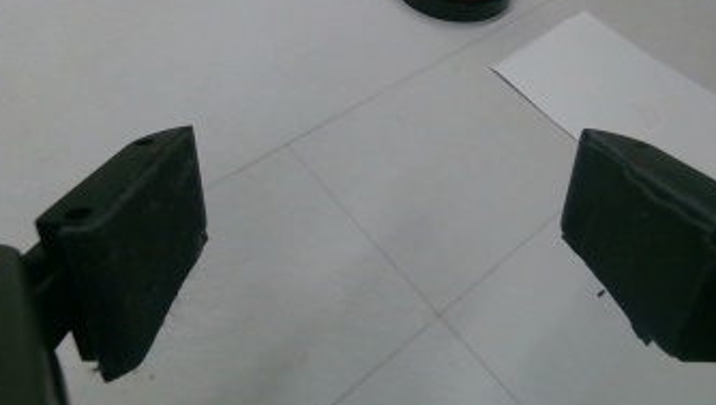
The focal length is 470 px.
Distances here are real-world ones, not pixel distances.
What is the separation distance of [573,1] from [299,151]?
0.191 m

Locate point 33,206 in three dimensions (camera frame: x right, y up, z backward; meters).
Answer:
(-0.120, -0.002, -0.169)

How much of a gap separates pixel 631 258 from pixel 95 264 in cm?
8.8

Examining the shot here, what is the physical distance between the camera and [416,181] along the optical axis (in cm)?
19.0

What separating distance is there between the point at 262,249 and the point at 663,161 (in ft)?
0.411

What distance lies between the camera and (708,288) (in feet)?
0.228

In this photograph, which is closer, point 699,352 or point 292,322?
point 699,352

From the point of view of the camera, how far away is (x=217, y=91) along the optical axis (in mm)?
207

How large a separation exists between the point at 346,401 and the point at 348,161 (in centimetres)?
9.2

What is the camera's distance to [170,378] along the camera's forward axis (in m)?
0.142

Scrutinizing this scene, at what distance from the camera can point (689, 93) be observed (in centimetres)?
23.1

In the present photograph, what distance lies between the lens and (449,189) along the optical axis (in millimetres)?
189

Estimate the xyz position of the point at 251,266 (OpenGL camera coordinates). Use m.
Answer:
(-0.037, -0.023, -0.164)

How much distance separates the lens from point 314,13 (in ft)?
0.792

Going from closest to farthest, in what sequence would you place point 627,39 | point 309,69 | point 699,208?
point 699,208 → point 309,69 → point 627,39

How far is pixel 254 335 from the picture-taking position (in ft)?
0.497

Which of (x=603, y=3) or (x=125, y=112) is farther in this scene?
(x=603, y=3)

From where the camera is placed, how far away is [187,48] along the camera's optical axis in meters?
0.221

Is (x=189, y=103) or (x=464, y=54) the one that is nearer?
(x=189, y=103)

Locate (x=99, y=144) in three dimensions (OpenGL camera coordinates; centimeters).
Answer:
(-10.5, 2.3, -18.6)

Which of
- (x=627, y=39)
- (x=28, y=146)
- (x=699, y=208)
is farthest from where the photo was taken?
(x=627, y=39)

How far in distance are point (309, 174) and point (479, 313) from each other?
0.083m

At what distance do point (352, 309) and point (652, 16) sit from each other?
0.247 meters
